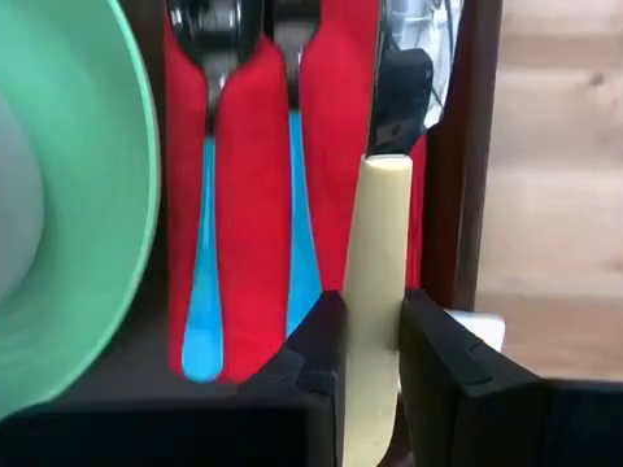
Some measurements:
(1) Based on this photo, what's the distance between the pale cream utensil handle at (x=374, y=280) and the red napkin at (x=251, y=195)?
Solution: approx. 10.8 cm
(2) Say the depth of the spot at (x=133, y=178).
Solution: approx. 18.4 cm
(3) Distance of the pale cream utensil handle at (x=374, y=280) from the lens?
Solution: approx. 10.0 cm
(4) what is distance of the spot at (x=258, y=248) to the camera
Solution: approx. 19.5 cm
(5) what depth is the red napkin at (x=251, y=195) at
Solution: approx. 19.4 cm
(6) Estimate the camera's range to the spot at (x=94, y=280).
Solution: approx. 19.5 cm
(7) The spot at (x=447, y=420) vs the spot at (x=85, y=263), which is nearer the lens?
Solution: the spot at (x=447, y=420)
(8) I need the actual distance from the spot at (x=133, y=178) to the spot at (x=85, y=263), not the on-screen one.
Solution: approx. 5.0 cm
